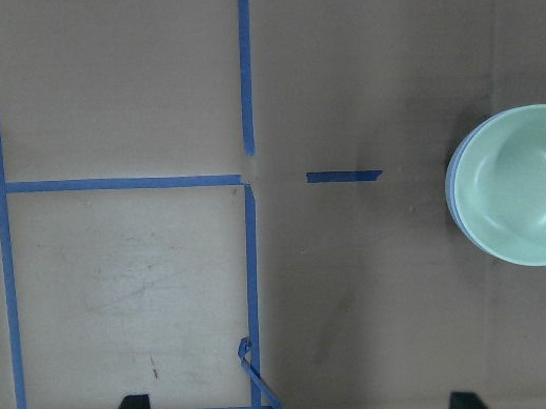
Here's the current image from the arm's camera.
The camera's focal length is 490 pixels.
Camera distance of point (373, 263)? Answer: 489 millimeters
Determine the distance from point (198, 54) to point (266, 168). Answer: 126 millimeters
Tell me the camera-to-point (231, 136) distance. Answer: 472 millimeters
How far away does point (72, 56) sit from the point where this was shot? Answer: 460 millimeters
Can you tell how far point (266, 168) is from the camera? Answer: 476 millimeters
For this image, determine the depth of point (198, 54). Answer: 464 millimeters
